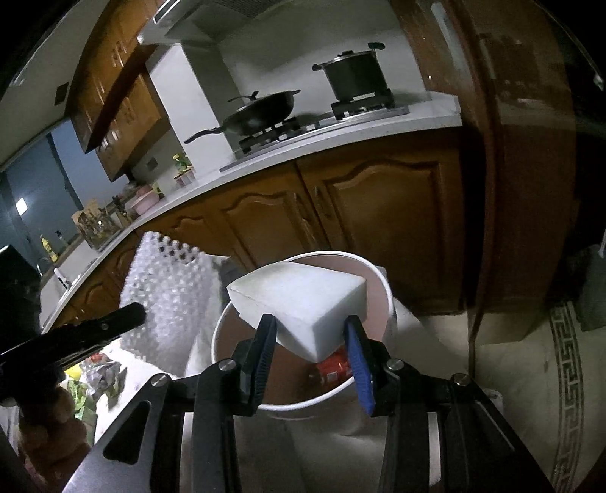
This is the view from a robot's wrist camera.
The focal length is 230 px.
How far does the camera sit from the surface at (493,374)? 54.1 cm
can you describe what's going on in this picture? a gripper is holding a white block over a round white-rimmed container that has something red in it, while another gripper on the left is near some bubble wrap. behind them are brown wooden cabinets with a light countertop, and a wok and a pot sit on the stove.
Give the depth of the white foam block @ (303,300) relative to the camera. 12.1 cm
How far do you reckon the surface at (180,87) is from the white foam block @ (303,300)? 131.2 cm
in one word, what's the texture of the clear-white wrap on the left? bubbly
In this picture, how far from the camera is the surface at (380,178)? 57.5 cm
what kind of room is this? a kitchen
